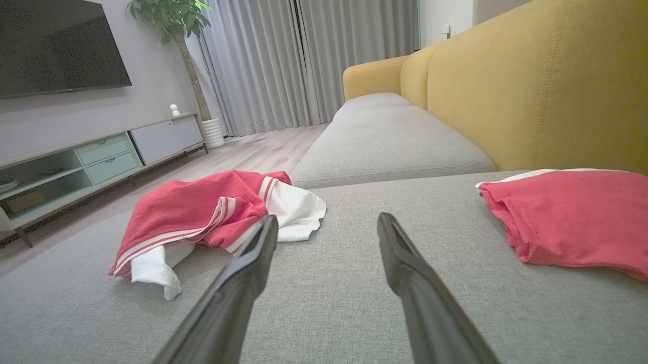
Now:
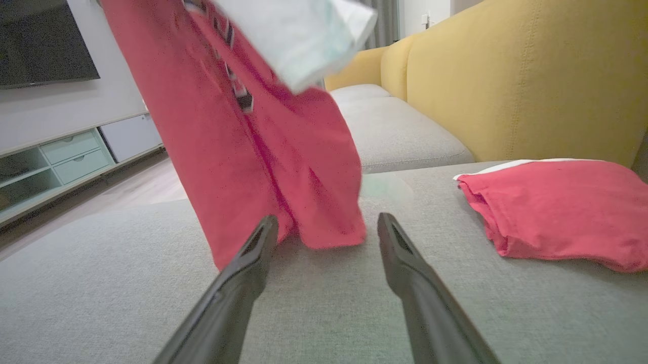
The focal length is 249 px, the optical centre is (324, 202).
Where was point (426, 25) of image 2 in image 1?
[447, 35]
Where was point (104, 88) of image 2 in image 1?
[135, 94]
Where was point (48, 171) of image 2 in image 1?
[81, 171]
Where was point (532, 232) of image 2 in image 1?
[554, 240]
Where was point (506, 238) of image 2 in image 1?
[528, 245]
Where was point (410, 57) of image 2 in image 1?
[431, 66]
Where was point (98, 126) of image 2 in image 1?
[128, 130]
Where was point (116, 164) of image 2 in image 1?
[144, 166]
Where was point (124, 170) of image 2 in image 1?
[150, 172]
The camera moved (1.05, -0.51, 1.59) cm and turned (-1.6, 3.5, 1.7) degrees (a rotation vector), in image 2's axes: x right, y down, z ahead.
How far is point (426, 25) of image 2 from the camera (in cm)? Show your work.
Same point in image 1: (447, 35)
Lens distortion: small
Without the rotation = (447, 35) rotated by (1.6, -3.5, -1.7) degrees = (426, 26)
Disparity in y = 26 − 25 = 1 px, too small to triangulate
Estimated depth ≈ 196.1 cm
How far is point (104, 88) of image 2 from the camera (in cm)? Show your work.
Same point in image 1: (135, 94)
Lens distortion: too large to triangulate
Estimated depth ≈ 235.9 cm
